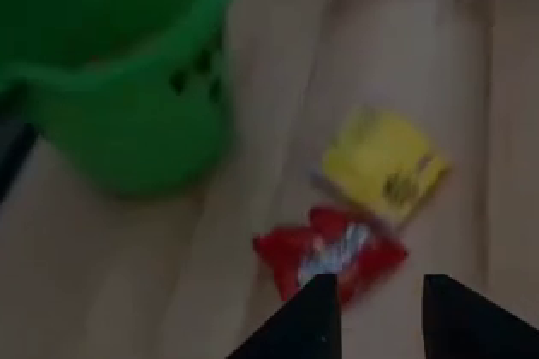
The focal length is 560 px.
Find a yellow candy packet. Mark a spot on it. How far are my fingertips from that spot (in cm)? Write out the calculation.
Where the fingertips would meet: at (387, 296), depth ≈ 10.9 cm
Yellow candy packet: at (384, 166), depth ≈ 35.8 cm
Forward = object depth − fingertip depth = 35.8 − 10.9 = 24.9 cm
Right of the fingertips ≈ 2.2 cm
Down from the fingertips ≈ -4.1 cm
Distance = √(forward² + right² + down²) = √(24.9² + 2.2² + (-4.1)²) = 25.3 cm
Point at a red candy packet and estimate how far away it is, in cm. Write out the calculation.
Position in the image: (341, 247)
Edge pixels: (276, 284), (377, 227)
Span in pixels = √((377 − 276)² + (284 − 227)²) = 116 px
Actual span ≈ 6.9 cm
Distance = focal length × actual span ÷ span in pixels = 560 × 6.9 ÷ 116 = 33.3 cm
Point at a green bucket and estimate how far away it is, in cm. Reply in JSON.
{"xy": [79, 21], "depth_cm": 37.1}
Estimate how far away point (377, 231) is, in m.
0.336
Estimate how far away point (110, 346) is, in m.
0.324
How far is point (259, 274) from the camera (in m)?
0.342
